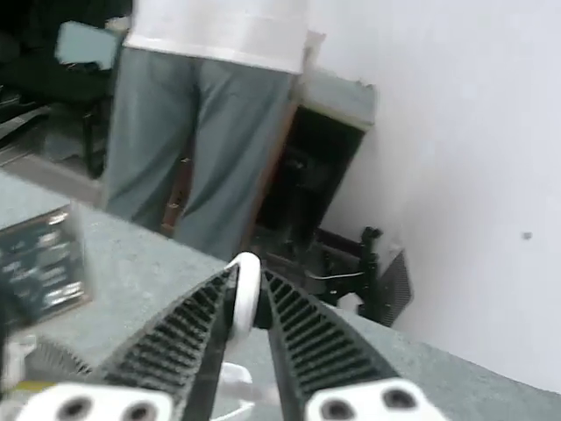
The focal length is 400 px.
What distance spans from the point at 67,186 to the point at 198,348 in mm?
1761

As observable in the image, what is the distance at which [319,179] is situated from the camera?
71.13 inches

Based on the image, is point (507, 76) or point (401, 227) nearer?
point (507, 76)

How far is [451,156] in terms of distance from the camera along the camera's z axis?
1405 mm

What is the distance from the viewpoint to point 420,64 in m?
1.700

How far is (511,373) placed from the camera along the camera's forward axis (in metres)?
0.778

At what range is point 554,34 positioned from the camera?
1008 mm

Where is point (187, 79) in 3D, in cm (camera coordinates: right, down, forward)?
(-19.8, -28.3, 89.2)

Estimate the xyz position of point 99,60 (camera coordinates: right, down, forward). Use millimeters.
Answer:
(-729, -604, 1654)

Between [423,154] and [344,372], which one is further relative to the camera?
[423,154]

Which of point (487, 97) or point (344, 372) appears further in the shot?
point (487, 97)

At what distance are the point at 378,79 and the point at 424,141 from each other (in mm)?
332

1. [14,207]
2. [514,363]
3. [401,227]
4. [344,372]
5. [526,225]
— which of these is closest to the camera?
[344,372]

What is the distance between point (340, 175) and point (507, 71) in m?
0.753

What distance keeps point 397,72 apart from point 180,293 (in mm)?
1455

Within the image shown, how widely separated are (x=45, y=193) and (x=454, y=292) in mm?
1004

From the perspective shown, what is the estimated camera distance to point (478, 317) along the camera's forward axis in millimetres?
950

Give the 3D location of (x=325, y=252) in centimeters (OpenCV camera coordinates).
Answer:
(24.4, 22.4, 193.4)

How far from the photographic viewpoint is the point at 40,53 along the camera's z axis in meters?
1.653

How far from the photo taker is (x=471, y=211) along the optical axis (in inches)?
45.28

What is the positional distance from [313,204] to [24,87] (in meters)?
1.256

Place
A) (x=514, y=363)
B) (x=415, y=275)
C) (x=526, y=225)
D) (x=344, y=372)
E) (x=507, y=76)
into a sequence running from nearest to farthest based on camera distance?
(x=344, y=372), (x=514, y=363), (x=526, y=225), (x=507, y=76), (x=415, y=275)

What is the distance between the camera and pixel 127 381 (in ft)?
0.268
